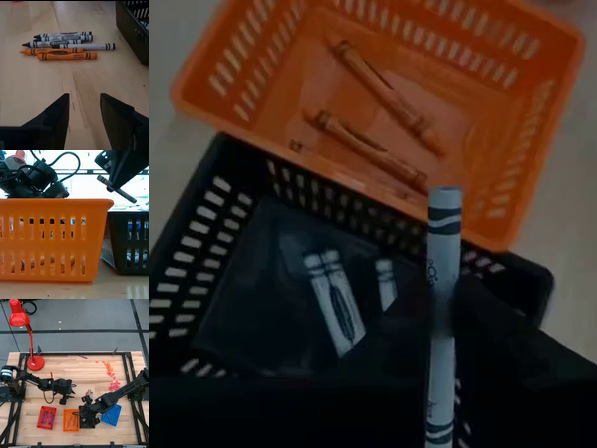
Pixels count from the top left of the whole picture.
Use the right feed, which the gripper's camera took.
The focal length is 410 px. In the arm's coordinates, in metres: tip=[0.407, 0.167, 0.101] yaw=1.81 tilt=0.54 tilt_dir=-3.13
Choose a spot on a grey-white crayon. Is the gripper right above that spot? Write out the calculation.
Grey-white crayon: at (438, 288)
Going straight down, the gripper lands at: (395, 293)
Offset right in the picture ≈ -0.004 m
Offset up in the picture ≈ 0.002 m
Picture right, in the arm's axes = (cos(yaw), sin(yaw)) = (cos(1.81), sin(1.81)) = (-0.237, 0.972)
Picture up, in the arm's axes = (-sin(yaw), cos(yaw)) = (-0.972, -0.237)
Move = offset right · picture right + offset up · picture up = -0.004 · (-0.237, 0.972) + 0.002 · (-0.972, -0.237) = (-0.001, -0.004) m
Goal = tip + move = (0.407, 0.167) + (-0.001, -0.004) = (0.406, 0.163) m
Length of the move = √((-0.001)² + (-0.004)²) = 0.004 m
Lined up (within 0.02 m)? 0.004 < 0.02, so yes
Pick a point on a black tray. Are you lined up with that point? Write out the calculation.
Black tray: at (161, 311)
Going straight down, the gripper lands at: (395, 293)
Offset right in the picture ≈ -0.100 m
Offset up in the picture ≈ -0.008 m
Picture right, in the arm's axes = (cos(yaw), sin(yaw)) = (cos(1.81), sin(1.81)) = (-0.237, 0.972)
Picture up, in the arm's axes = (-sin(yaw), cos(yaw)) = (-0.972, -0.237)
Move = offset right · picture right + offset up · picture up = -0.100 · (-0.237, 0.972) + (-0.008) · (-0.972, -0.237) = (0.031, -0.095) m
Goal = tip + move = (0.407, 0.167) + (0.031, -0.095) = (0.438, 0.072) m
Length of the move = √(0.031² + (-0.095)²) = 0.100 m
Lined up (within 0.02 m)? 0.100 ≥ 0.02, so no
